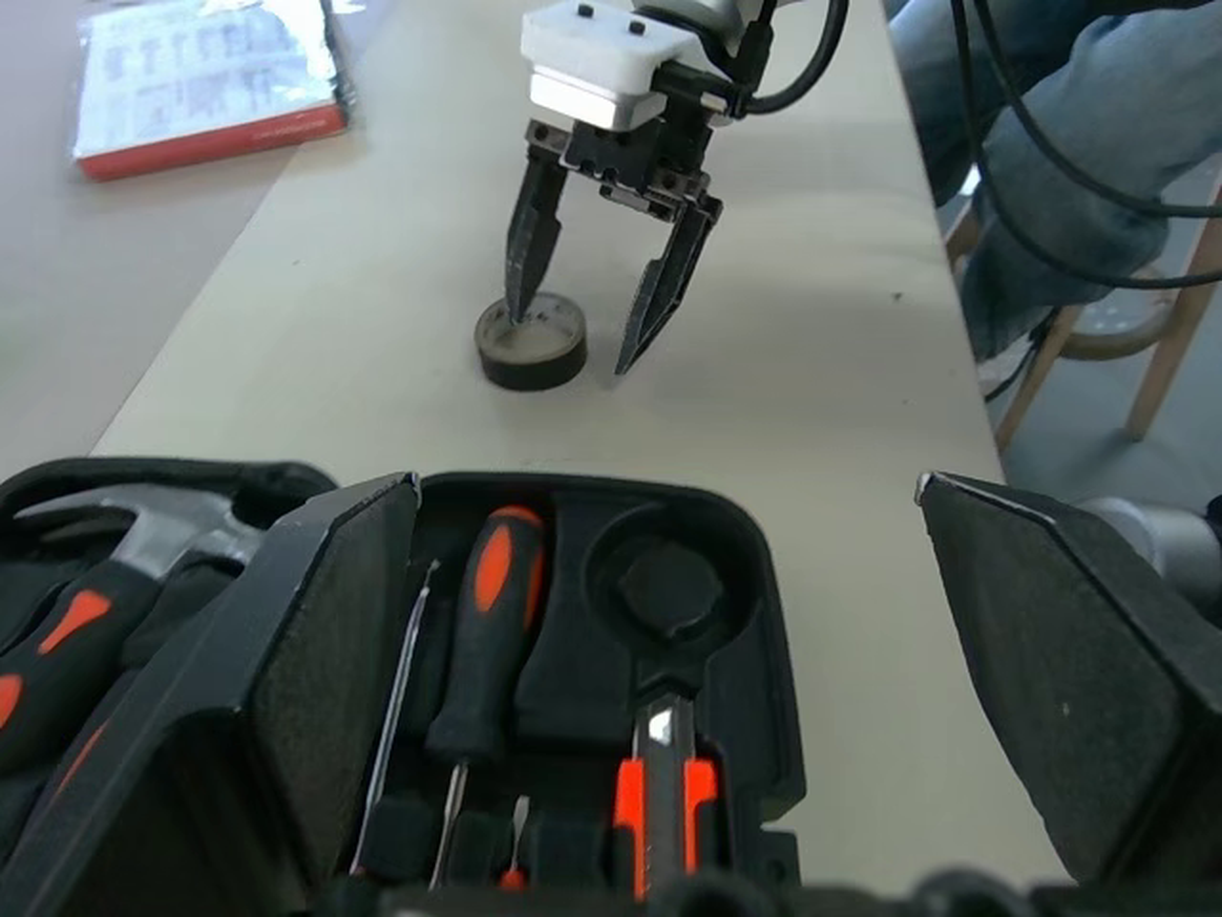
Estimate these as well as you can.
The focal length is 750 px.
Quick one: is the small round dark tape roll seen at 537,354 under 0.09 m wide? Yes
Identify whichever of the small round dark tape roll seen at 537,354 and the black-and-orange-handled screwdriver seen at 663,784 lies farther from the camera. In this photo, of the small round dark tape roll seen at 537,354 and the black-and-orange-handled screwdriver seen at 663,784, the more distant one is the small round dark tape roll.
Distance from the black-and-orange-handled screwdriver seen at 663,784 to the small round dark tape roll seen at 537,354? The black-and-orange-handled screwdriver seen at 663,784 lies at a distance from the small round dark tape roll seen at 537,354 of about 17.0 cm.
